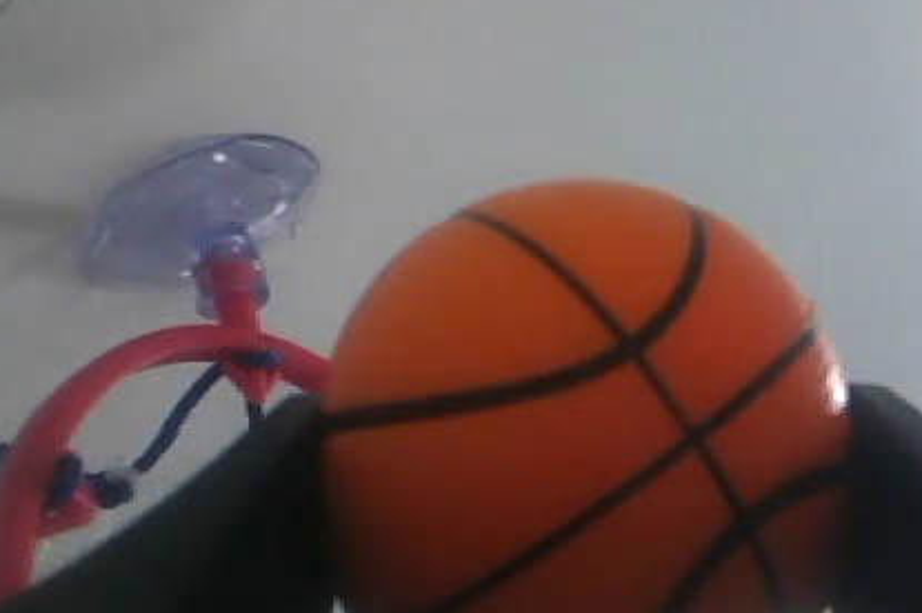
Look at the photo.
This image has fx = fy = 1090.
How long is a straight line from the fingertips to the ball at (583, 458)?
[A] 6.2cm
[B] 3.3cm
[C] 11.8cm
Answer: [B] 3.3cm
